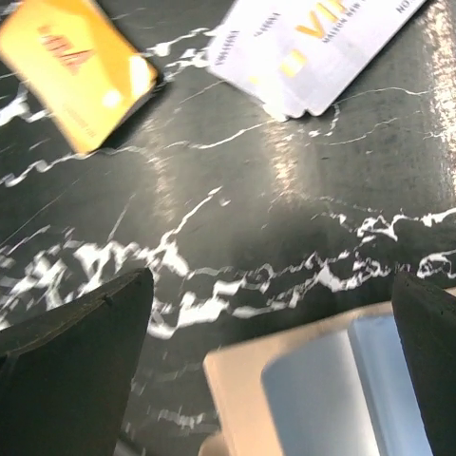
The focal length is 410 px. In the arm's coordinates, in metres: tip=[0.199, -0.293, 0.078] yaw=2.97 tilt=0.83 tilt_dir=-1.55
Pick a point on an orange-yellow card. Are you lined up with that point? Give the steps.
Orange-yellow card: pixel (86, 73)
Spot straight below the gripper: (296, 257)
Error right in the image ≈ -0.110 m
Error up in the image ≈ 0.096 m
Image right, in the arm's axes = (cos(yaw), sin(yaw)) = (cos(2.97), sin(2.97)) = (-0.985, 0.171)
Image up, in the arm's axes = (-sin(yaw), cos(yaw)) = (-0.171, -0.985)
Move = error right × image right + error up × image up = -0.110 × (-0.985, 0.171) + 0.096 × (-0.171, -0.985) = (0.092, -0.113) m
Goal = tip + move = (0.199, -0.293) + (0.092, -0.113) = (0.291, -0.406) m
Length of the move = √(0.092² + (-0.113)²) = 0.146 m
Lined up (within 0.02 m)? 0.146 ≥ 0.02, so no
